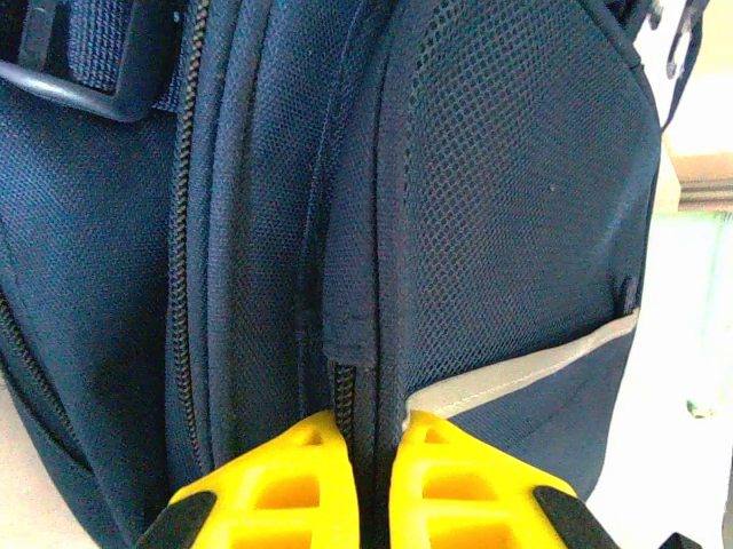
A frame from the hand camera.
The dark fabric at pixel x=85, y=177 and the backpack at pixel x=370, y=211: which one is closer to the gripper's fingertips? the backpack
Direction check: does moving the zipper at pixel x=179, y=217 to the backpack at pixel x=370, y=211 mean going left or right in the image? right
Would the gripper's fingertips stop short of the zipper at pixel x=179, y=217 on a forward move of 3 cm? no
